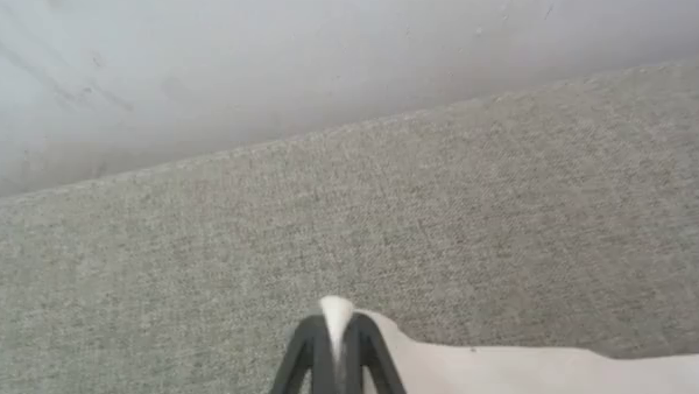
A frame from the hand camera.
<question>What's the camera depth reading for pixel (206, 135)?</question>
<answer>29.7 centimetres</answer>
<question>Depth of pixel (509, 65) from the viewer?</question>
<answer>28.8 centimetres</answer>
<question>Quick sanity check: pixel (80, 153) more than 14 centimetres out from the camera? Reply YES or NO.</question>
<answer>YES</answer>
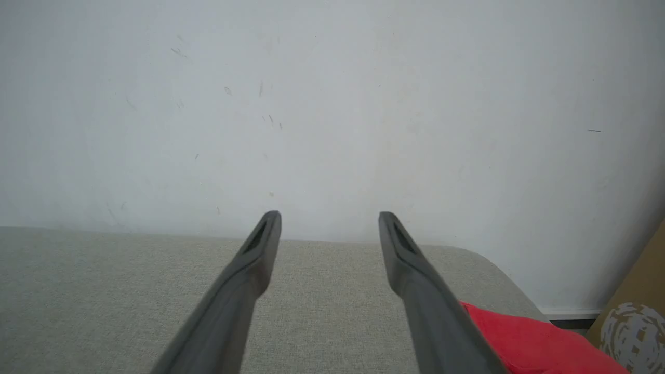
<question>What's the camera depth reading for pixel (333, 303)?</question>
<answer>32.6 centimetres</answer>
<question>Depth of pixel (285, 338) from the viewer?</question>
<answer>27.5 centimetres</answer>
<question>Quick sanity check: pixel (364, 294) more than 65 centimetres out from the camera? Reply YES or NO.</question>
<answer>NO</answer>
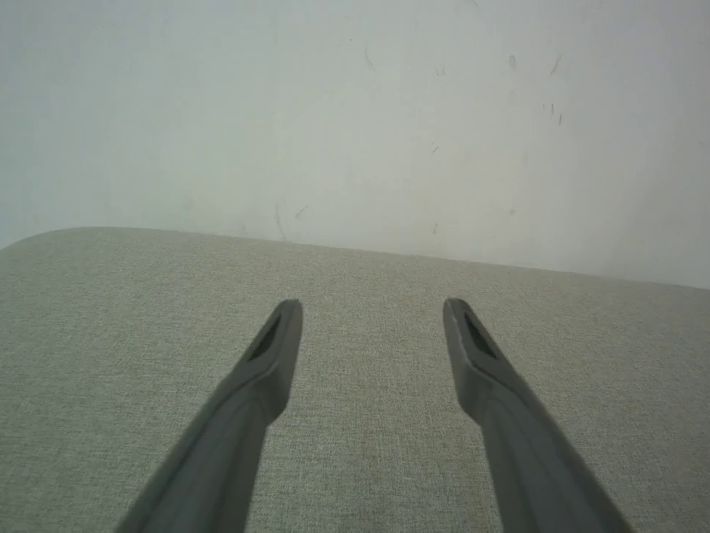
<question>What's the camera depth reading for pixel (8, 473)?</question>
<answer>19.5 centimetres</answer>
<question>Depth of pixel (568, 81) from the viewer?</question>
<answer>48.4 centimetres</answer>
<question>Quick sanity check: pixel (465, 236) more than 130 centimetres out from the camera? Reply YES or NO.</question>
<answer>NO</answer>
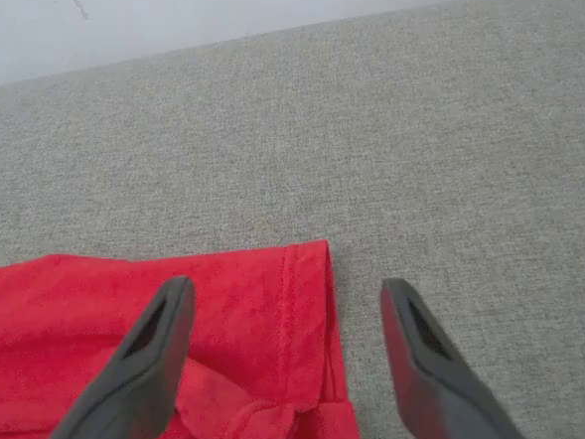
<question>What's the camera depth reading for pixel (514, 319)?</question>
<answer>18.2 centimetres</answer>
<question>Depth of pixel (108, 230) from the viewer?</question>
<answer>24.6 centimetres</answer>
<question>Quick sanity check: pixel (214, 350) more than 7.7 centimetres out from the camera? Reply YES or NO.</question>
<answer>YES</answer>
